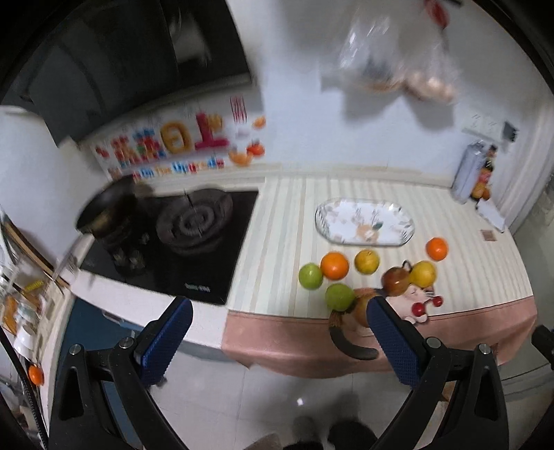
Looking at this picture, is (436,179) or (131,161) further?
(131,161)

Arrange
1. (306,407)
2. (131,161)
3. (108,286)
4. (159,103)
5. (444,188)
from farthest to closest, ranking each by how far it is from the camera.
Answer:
(306,407)
(131,161)
(444,188)
(108,286)
(159,103)

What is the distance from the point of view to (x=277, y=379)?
939mm

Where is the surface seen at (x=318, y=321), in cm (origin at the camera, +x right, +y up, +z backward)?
(8.0, -17.6, -40.4)

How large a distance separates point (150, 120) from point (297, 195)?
1.964 feet

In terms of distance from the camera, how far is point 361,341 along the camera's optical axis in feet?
1.187

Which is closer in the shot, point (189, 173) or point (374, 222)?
point (374, 222)

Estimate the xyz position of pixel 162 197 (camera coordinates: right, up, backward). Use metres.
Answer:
(-0.473, 0.154, -0.765)

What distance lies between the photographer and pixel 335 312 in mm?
411

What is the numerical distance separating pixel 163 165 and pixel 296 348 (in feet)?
2.649

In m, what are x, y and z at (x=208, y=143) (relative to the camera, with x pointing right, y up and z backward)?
(-0.244, 0.320, -0.659)

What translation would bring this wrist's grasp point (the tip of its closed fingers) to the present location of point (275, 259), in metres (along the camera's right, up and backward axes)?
(-0.008, -0.023, -0.387)

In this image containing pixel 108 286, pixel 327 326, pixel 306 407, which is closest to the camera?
pixel 327 326

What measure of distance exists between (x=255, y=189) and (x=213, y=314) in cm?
42.8

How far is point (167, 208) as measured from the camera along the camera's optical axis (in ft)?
2.079

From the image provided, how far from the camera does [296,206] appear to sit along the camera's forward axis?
24.76 inches

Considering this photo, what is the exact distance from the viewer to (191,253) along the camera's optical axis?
55.3cm

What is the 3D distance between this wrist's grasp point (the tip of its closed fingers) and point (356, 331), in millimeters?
333

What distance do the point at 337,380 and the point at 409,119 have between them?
1.190 meters

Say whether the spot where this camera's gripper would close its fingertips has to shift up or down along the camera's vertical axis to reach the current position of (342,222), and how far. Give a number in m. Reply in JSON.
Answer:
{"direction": "up", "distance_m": 0.072}

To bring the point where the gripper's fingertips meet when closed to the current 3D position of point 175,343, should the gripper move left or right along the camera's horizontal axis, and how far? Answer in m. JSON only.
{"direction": "left", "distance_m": 0.050}

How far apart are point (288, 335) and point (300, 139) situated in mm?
556

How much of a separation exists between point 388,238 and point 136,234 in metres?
0.806

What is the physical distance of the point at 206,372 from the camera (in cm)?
98.5

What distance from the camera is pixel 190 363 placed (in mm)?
1020

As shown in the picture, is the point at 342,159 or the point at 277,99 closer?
the point at 277,99

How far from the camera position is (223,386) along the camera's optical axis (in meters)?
0.930
